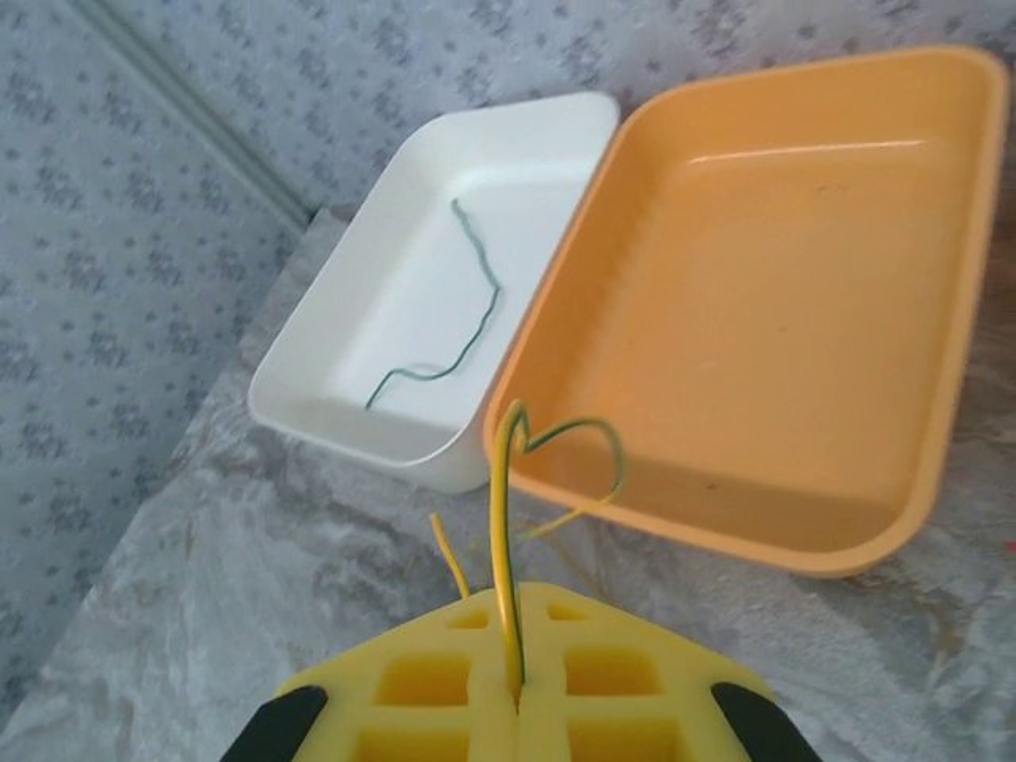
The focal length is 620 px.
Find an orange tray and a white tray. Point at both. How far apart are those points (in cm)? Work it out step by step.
Orange tray: at (756, 300), depth ~ 43.2 cm
White tray: at (400, 294), depth ~ 63.6 cm
Offset across the image ~ 28.6 cm
Depth offset = 63.6 - 43.2 = 20.4 cm
Total distance = sqrt(offset across the image**2 + depth offset**2) = sqrt(28.6**2 + 20.4**2) = 35.1 cm
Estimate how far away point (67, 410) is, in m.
0.663
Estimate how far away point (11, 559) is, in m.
0.632
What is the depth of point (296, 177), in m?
0.825
